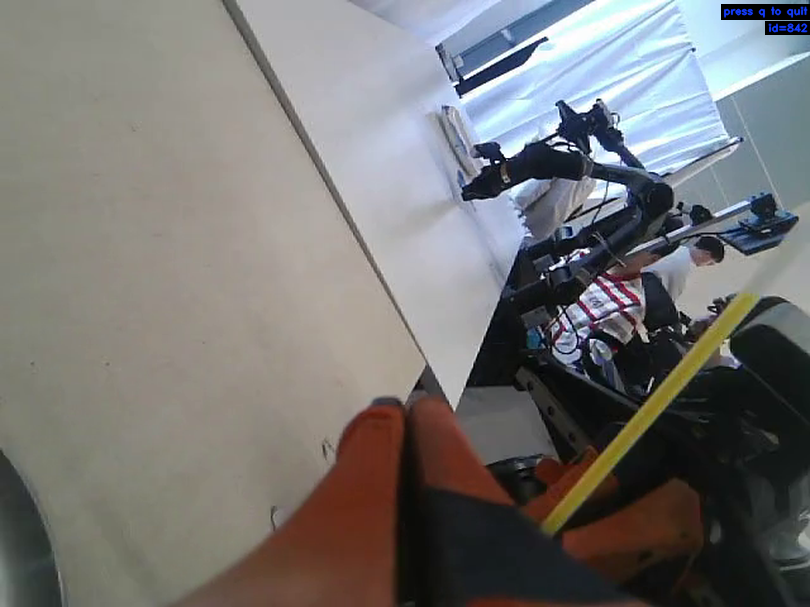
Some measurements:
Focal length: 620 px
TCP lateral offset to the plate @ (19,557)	0.20 m left
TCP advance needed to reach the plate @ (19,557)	0.15 m
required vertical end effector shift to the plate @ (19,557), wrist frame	0.18 m down
